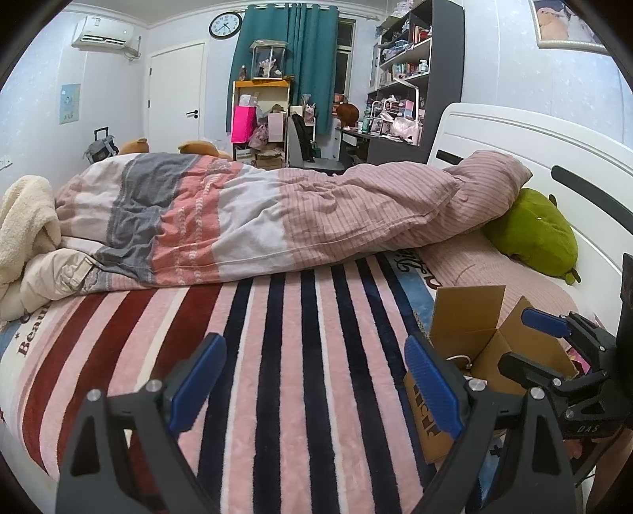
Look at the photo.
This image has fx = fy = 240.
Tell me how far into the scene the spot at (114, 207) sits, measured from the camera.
Approx. 45.1 cm

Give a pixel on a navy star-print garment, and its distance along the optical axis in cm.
No navy star-print garment in view, so I can't say.

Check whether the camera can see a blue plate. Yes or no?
No

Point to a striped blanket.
(277, 356)

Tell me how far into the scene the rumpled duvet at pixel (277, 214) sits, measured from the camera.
Approx. 52.0 cm

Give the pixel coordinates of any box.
(471, 320)

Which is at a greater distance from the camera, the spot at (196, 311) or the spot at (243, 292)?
The spot at (243, 292)

